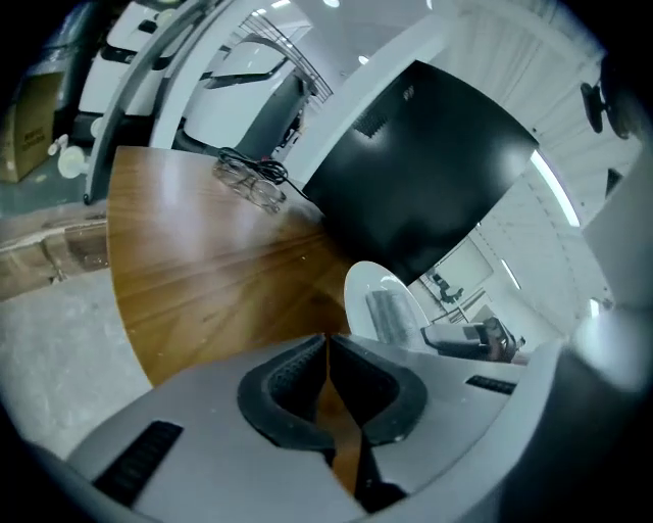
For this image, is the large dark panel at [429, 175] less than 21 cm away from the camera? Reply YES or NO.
NO.

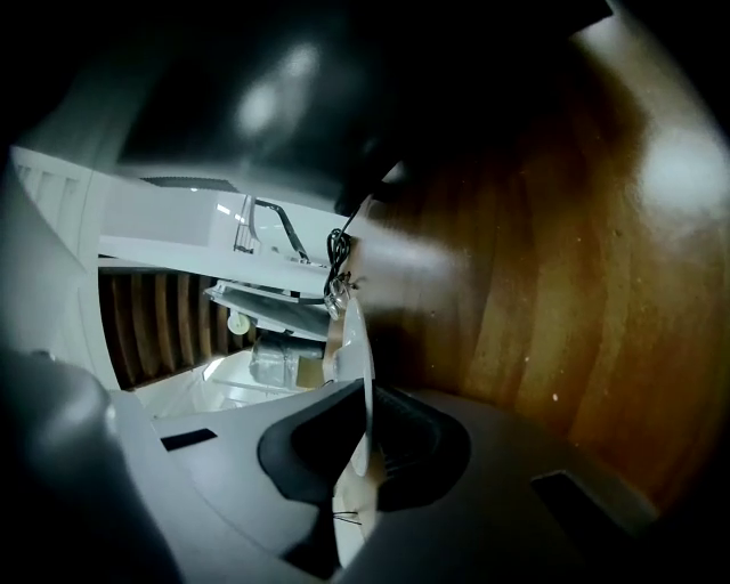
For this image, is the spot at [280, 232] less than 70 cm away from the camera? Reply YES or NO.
NO.

